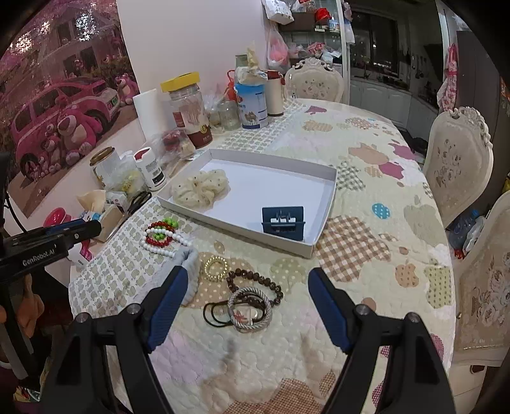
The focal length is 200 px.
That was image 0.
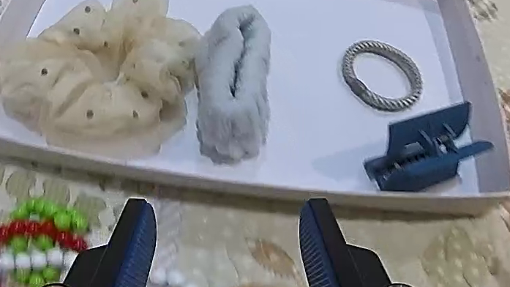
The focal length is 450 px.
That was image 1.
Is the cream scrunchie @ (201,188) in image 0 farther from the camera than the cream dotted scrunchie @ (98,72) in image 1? yes
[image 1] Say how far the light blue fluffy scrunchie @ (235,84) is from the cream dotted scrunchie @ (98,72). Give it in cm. 8.3 centimeters
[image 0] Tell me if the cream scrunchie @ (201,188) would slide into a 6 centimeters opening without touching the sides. no
